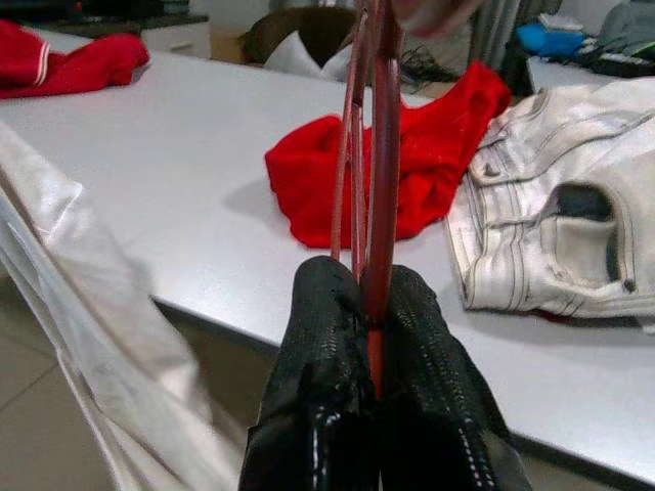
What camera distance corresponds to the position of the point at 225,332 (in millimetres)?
284

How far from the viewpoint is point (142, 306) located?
0.29 meters

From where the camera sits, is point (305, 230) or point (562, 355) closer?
point (562, 355)

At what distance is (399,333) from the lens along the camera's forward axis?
0.07 metres

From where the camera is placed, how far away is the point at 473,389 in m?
0.06

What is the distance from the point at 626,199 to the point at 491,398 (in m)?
0.27

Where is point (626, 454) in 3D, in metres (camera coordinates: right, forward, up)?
(0.155, 0.213, -0.108)

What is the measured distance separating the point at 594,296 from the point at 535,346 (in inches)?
1.84

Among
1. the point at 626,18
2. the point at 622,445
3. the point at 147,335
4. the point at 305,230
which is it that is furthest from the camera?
the point at 626,18

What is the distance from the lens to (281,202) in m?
0.37

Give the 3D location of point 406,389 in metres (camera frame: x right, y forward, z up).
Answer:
(0.012, 0.062, -0.022)

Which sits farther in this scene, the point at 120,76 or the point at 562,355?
the point at 120,76

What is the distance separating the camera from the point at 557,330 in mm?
277

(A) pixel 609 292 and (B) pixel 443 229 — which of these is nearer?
(A) pixel 609 292

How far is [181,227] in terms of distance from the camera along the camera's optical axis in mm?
375

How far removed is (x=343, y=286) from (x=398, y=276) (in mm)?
13

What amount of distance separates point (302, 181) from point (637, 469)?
28.3 centimetres

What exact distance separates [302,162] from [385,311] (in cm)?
30.3

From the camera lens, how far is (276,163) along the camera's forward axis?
373 mm

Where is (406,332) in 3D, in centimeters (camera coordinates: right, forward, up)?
(1.3, 6.9, -1.5)

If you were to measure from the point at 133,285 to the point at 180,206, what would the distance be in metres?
0.13

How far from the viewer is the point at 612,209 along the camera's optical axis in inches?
10.55

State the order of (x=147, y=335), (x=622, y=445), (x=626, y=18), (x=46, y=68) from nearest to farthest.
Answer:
(x=622, y=445), (x=147, y=335), (x=46, y=68), (x=626, y=18)
